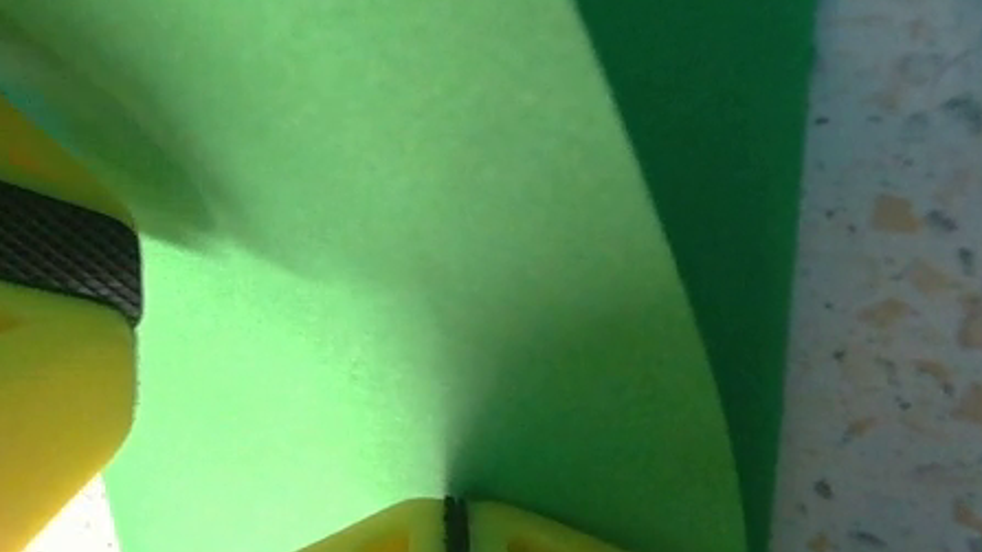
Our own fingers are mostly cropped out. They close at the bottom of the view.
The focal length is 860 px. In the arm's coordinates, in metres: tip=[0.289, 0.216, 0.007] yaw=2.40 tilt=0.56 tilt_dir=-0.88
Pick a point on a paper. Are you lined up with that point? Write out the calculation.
Paper: at (405, 130)
Where the gripper would land: (467, 542)
Offset right in the picture ≈ -0.005 m
Offset up in the picture ≈ 0.047 m
Picture right, in the arm's axes = (cos(yaw), sin(yaw)) = (cos(2.40), sin(2.40)) = (-0.737, 0.675)
Picture up, in the arm's axes = (-sin(yaw), cos(yaw)) = (-0.675, -0.737)
Move = offset right × picture right + offset up × picture up = -0.005 × (-0.737, 0.675) + 0.047 × (-0.675, -0.737) = (-0.028, -0.038) m
Goal = tip + move = (0.289, 0.216) + (-0.028, -0.038) = (0.261, 0.178) m
Length of the move = √((-0.028)² + (-0.038)²) = 0.047 m
Lined up (within 0.02 m)? 0.047 ≥ 0.02, so no
